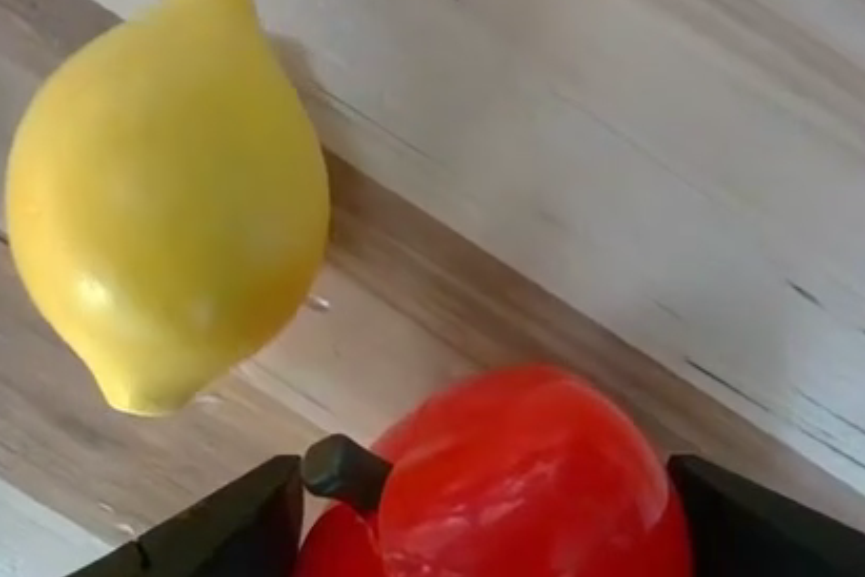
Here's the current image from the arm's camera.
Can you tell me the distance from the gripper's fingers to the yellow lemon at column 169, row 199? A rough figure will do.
6 cm
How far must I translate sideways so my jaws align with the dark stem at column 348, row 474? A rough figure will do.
2 cm left
